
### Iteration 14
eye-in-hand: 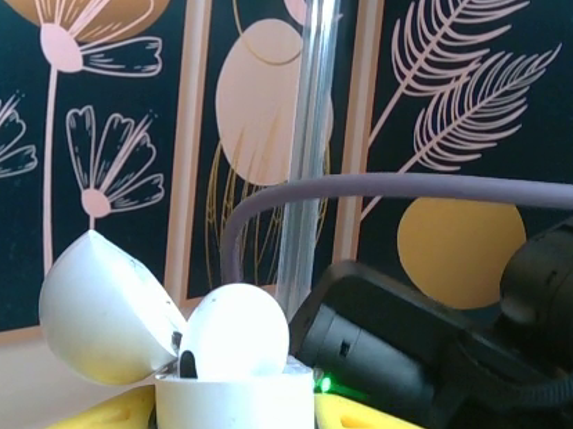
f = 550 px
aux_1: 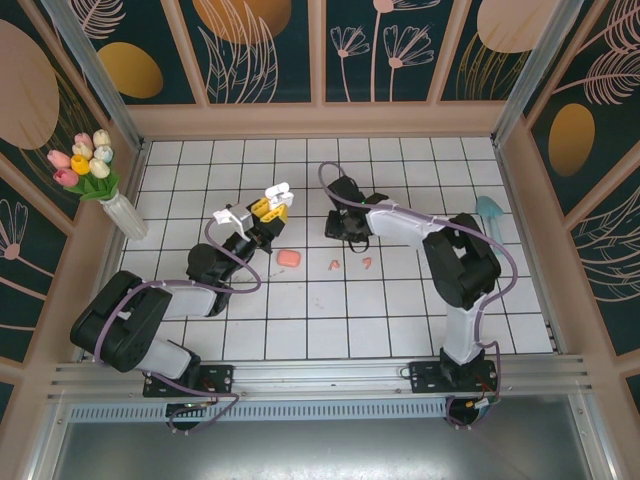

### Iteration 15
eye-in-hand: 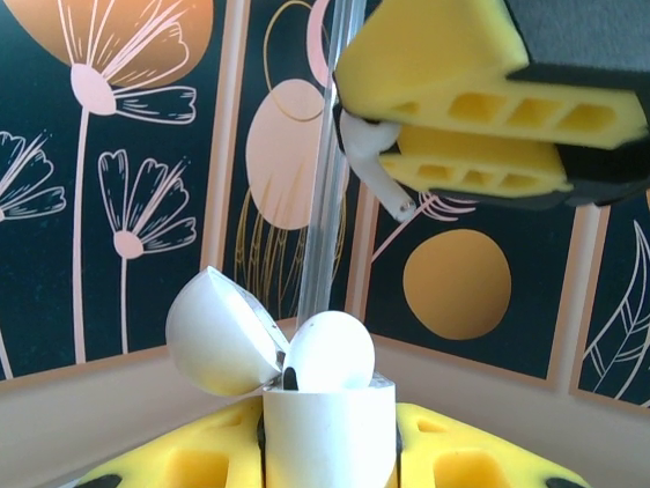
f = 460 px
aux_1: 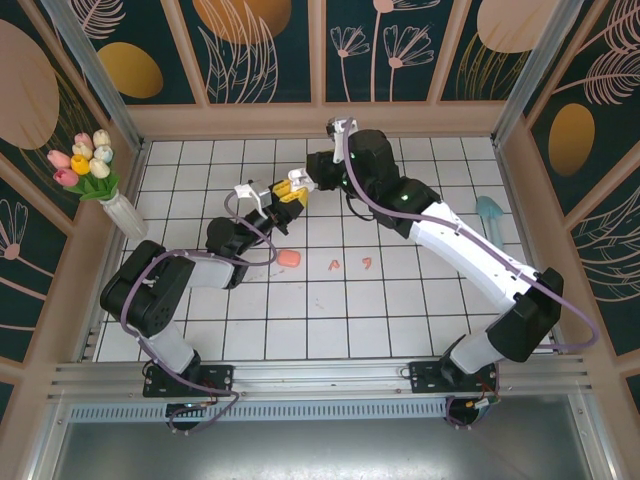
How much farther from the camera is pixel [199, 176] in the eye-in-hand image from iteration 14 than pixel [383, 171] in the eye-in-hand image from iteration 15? 0.615 m
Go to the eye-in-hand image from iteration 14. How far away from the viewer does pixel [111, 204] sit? roughly 0.628 m
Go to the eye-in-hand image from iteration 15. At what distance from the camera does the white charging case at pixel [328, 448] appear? roughly 0.061 m
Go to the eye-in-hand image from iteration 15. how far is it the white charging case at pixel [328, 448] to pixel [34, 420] roughly 0.531 m
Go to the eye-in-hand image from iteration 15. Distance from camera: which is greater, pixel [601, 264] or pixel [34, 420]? pixel [601, 264]
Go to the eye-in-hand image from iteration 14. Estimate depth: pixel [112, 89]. roughly 0.611 m
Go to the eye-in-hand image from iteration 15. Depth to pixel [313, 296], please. roughly 0.858 m
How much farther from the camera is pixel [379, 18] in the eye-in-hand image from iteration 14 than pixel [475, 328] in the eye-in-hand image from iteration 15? 0.129 m
